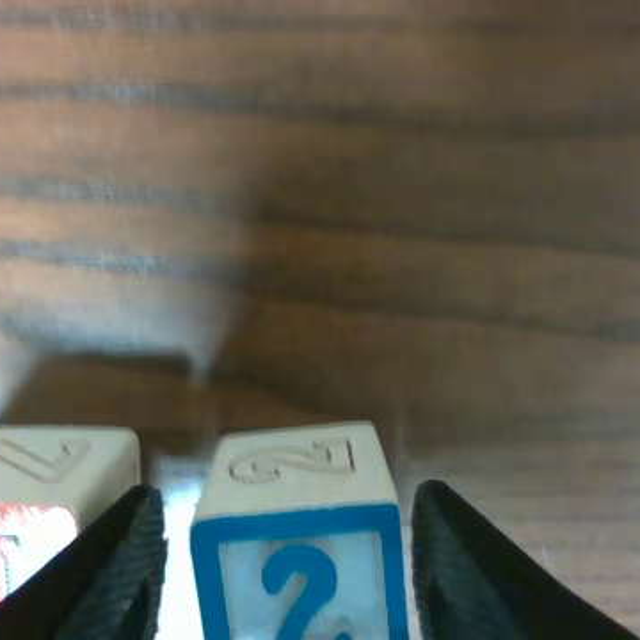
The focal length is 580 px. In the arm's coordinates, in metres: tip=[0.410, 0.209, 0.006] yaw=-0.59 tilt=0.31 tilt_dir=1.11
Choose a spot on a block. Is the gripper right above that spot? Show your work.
Block: at (296, 527)
Spot straight below the gripper: (279, 529)
Offset right in the picture: about 0.003 m
Offset up in the picture: about 0.008 m
Picture right, in the arm's axes = (cos(yaw), sin(yaw)) = (cos(-0.59), sin(-0.59)) = (0.831, -0.556)
Picture up, in the arm's axes = (-sin(yaw), cos(yaw)) = (0.556, 0.831)
Move = offset right * picture right + offset up * picture up = 0.003 * (0.831, -0.556) + 0.008 * (0.556, 0.831) = (0.007, 0.005) m
Target = tip + move = (0.410, 0.209) + (0.007, 0.005) = (0.417, 0.214) m
Length of the move = sqrt(0.007^2 + 0.005^2) = 0.009 m
Lined up (within 0.02 m)? 0.009 < 0.02, so yes
